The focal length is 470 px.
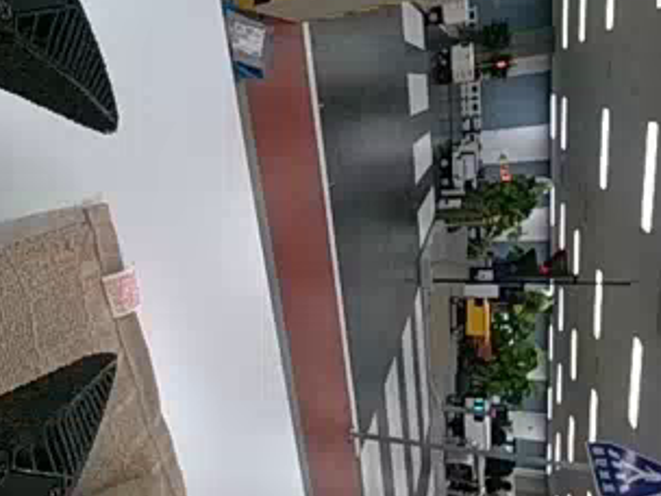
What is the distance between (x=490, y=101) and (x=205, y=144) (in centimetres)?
1511.6

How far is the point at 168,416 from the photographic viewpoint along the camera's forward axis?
0.333 metres

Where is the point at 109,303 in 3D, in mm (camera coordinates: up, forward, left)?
(-32, 267, 129)

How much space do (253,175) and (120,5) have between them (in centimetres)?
190.7

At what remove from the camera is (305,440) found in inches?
107.83

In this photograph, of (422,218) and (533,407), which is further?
(533,407)

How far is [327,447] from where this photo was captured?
3084mm

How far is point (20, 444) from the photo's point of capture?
5.34 inches

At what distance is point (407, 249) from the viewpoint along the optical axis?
588.8cm

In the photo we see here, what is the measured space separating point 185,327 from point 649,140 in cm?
646.8

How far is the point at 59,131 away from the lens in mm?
251

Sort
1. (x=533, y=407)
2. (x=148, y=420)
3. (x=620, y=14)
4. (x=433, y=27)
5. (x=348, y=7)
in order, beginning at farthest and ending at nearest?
1. (x=533, y=407)
2. (x=433, y=27)
3. (x=620, y=14)
4. (x=348, y=7)
5. (x=148, y=420)

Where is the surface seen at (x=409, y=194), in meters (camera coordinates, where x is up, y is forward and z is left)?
(0.682, 6.098, -1.004)

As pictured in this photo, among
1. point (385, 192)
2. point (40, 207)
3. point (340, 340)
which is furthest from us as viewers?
point (385, 192)

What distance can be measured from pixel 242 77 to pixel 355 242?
2000mm

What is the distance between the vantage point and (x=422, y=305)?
6668 mm

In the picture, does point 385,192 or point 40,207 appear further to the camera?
point 385,192

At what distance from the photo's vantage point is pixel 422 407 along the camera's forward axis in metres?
6.523

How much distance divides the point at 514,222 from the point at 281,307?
7502mm

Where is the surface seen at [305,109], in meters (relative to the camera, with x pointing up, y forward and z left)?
(0.839, 2.847, 0.155)

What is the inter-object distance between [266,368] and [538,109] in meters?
15.203

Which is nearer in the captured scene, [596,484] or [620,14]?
[596,484]

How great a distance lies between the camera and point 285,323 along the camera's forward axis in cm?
250.5
